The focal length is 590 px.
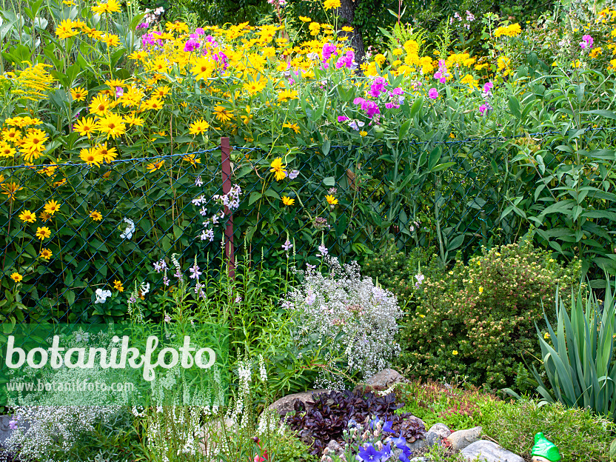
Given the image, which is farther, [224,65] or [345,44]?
[345,44]

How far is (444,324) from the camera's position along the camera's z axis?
318 cm

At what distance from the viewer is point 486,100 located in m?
4.01

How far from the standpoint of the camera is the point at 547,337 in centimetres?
309

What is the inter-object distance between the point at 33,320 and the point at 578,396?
2.73 m

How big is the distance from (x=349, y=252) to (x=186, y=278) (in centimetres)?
99

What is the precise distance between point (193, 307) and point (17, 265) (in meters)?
0.96

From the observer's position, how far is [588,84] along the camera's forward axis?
12.5 ft

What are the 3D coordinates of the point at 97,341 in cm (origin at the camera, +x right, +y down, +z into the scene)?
(-112, 59, 315)

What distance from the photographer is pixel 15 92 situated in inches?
122

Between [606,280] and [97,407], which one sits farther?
[606,280]

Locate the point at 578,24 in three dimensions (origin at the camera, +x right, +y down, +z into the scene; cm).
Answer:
(196, -150, 423)

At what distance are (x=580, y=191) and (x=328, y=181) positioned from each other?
1.44 metres

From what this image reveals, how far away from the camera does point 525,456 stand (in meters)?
2.34

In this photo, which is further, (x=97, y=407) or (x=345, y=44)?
(x=345, y=44)

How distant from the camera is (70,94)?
125 inches

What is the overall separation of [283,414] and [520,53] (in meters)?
3.48

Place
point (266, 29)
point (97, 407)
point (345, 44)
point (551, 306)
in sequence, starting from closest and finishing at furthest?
point (97, 407), point (551, 306), point (266, 29), point (345, 44)

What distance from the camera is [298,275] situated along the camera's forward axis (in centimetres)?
339

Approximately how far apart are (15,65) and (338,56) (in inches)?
79.9

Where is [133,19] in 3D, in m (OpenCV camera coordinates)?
(-1.04, -1.26, 3.51)

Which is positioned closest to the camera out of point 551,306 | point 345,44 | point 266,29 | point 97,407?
point 97,407

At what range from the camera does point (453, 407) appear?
272cm
